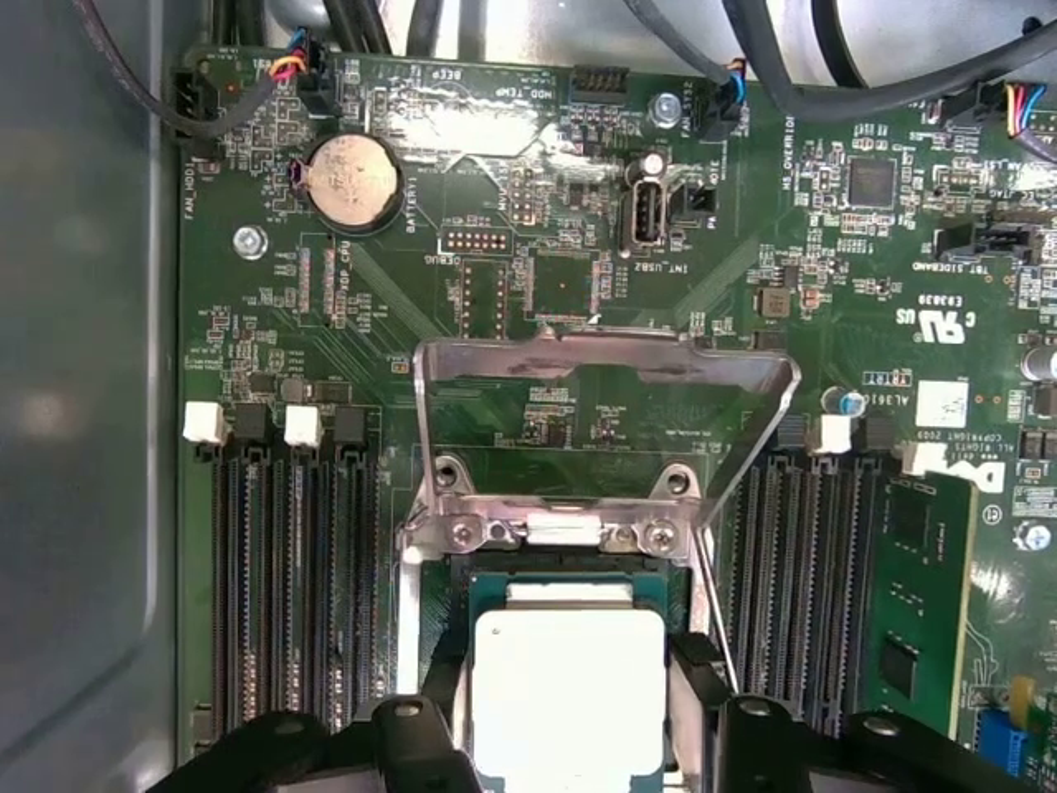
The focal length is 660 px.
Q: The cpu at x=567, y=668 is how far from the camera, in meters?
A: The depth is 0.145m.
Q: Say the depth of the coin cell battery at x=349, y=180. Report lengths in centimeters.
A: Looks like 14.5cm.
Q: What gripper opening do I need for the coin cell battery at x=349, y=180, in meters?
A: Close to 0.022m.
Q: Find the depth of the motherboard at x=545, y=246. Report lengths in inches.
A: Depth: 6.1in.
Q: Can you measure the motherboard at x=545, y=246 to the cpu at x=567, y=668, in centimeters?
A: Approximately 9.6cm.
